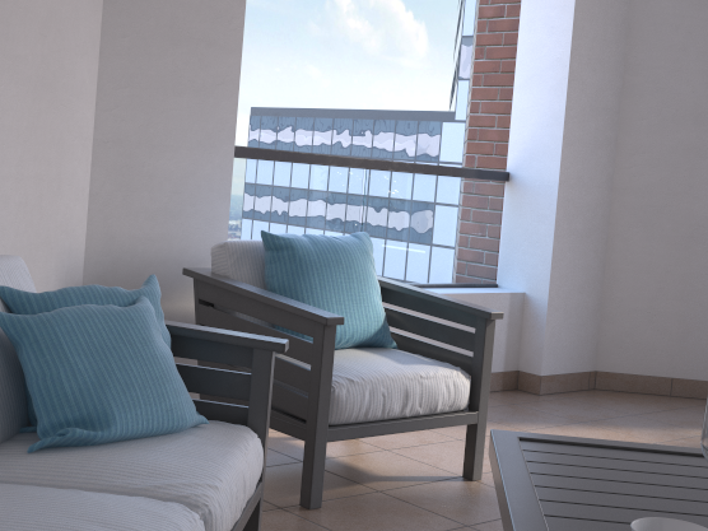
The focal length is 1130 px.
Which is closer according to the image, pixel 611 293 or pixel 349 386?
pixel 349 386

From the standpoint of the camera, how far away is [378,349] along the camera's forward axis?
4015mm

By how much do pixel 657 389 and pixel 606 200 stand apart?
1.03 metres

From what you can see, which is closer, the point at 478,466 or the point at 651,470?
the point at 651,470

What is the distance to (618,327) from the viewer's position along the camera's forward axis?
591cm

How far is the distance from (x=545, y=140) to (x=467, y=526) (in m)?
2.69

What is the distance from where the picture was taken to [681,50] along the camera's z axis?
19.0 ft

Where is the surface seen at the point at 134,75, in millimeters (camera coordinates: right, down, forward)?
(-770, -666, 3965)

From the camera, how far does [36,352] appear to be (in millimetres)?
2425

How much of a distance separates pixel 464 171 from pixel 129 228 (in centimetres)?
208

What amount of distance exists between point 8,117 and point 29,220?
14.5 inches

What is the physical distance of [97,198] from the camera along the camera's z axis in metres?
3.93

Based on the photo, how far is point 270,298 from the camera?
359 cm

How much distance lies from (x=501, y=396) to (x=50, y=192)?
2.76 meters

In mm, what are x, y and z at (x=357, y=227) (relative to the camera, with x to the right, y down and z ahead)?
(16, -176, 5192)

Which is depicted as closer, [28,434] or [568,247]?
[28,434]

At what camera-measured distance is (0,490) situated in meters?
2.05

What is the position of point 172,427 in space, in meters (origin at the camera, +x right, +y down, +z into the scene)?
(-0.40, 0.36, 2.54)

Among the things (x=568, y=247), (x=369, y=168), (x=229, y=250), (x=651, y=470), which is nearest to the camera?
(x=651, y=470)

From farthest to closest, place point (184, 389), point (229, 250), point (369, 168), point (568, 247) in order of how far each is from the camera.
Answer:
point (568, 247), point (369, 168), point (229, 250), point (184, 389)

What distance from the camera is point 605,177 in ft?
19.1

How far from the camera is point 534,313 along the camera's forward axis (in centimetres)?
568

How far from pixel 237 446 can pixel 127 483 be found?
392mm
